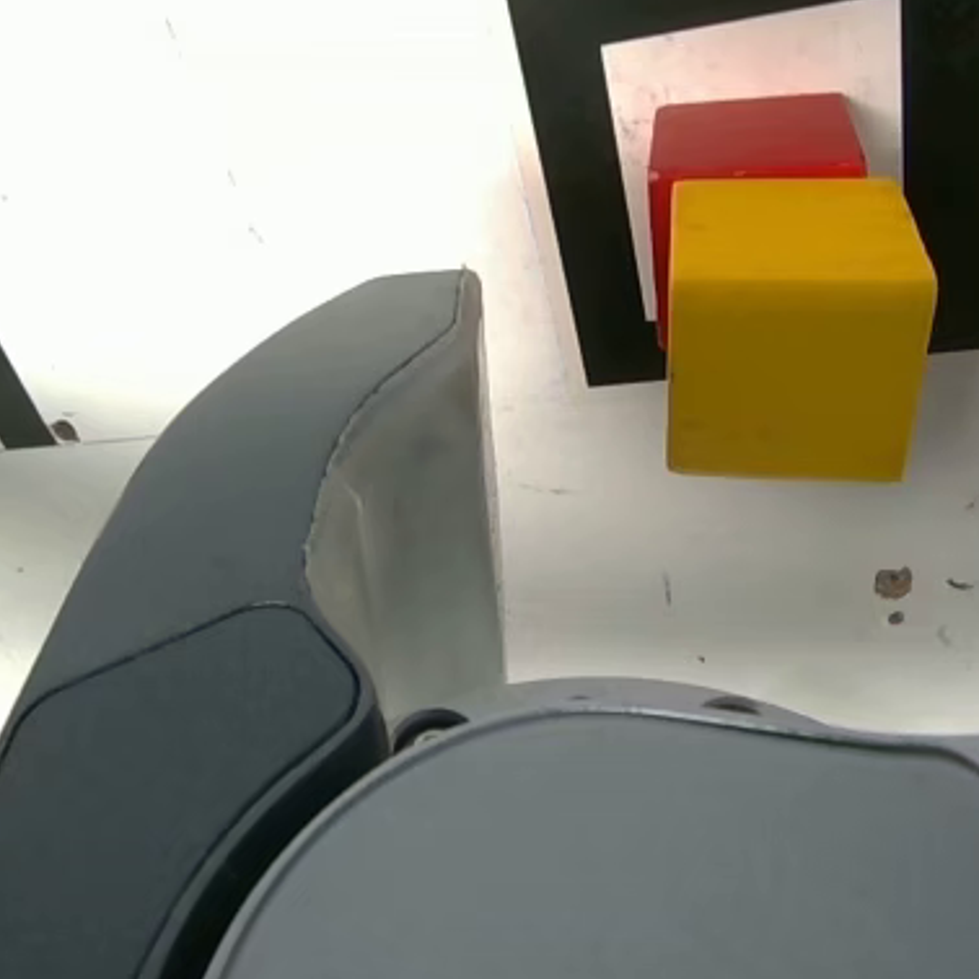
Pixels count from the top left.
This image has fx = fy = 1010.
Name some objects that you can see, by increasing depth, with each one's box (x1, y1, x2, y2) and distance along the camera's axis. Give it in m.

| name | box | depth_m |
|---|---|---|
| yellow cube | [668, 179, 938, 482] | 0.158 |
| red cube | [647, 93, 868, 347] | 0.199 |

